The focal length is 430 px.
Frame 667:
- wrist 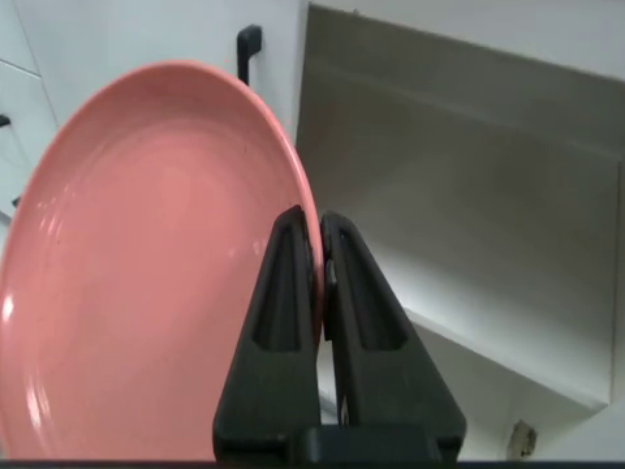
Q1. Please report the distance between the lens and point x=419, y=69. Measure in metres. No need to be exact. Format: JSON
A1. {"result_m": 0.80}

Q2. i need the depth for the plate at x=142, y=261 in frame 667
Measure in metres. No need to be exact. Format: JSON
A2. {"result_m": 0.17}

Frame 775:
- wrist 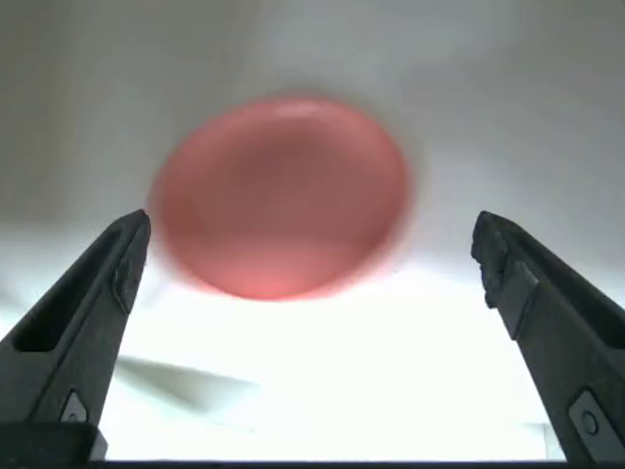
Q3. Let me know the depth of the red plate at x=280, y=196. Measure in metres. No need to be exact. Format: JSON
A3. {"result_m": 0.28}

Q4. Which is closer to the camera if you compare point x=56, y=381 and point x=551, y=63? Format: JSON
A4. {"result": "point x=56, y=381"}

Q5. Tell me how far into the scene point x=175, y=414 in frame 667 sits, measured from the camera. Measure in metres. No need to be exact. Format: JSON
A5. {"result_m": 0.14}

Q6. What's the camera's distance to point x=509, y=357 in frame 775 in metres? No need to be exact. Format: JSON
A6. {"result_m": 0.22}

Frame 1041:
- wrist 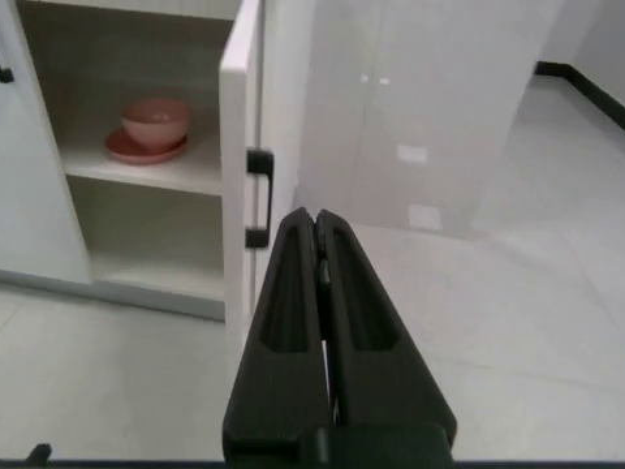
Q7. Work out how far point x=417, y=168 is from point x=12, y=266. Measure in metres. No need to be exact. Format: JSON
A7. {"result_m": 1.16}

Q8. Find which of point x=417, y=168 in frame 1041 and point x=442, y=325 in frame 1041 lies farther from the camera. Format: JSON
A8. {"result": "point x=417, y=168 in frame 1041"}

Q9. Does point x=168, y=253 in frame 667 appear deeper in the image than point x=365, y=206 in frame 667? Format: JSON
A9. {"result": false}

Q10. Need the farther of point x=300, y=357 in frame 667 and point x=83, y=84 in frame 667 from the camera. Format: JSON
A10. {"result": "point x=83, y=84 in frame 667"}

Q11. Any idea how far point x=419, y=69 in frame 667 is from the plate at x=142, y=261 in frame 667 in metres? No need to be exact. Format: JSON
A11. {"result_m": 0.76}

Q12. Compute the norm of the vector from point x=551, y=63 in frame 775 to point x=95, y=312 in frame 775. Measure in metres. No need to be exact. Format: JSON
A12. {"result_m": 0.34}

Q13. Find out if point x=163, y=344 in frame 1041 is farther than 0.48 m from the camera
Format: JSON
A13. {"result": true}

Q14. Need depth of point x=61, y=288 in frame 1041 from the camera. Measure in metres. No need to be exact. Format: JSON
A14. {"result_m": 1.05}

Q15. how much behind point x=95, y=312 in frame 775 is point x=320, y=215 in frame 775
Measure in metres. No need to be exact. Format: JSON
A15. {"result_m": 0.19}

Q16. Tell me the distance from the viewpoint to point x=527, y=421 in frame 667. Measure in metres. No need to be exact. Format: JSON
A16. {"result_m": 0.60}

